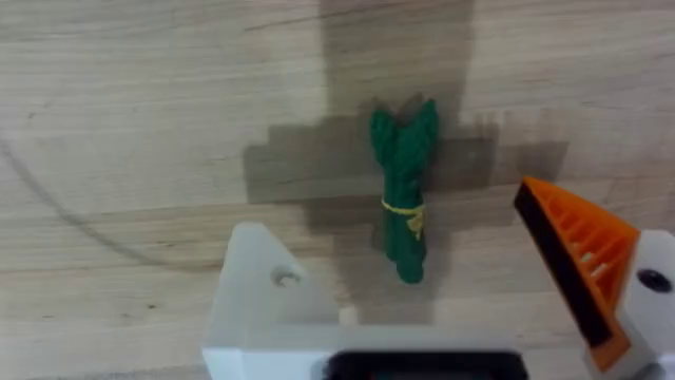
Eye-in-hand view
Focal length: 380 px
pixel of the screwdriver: Not in view.
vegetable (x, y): [404, 190]
